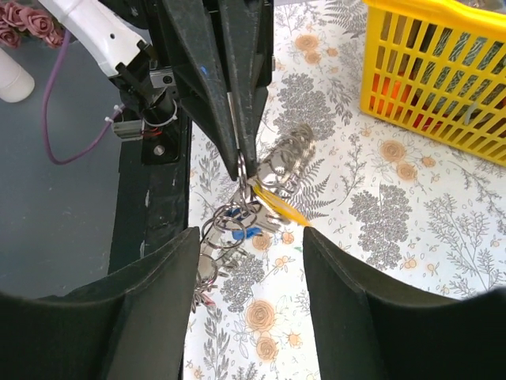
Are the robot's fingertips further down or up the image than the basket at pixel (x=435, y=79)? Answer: down
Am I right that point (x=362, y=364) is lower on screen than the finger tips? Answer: yes
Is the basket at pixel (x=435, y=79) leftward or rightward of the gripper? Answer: right
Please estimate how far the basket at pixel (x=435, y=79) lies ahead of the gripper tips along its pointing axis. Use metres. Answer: 0.272 metres
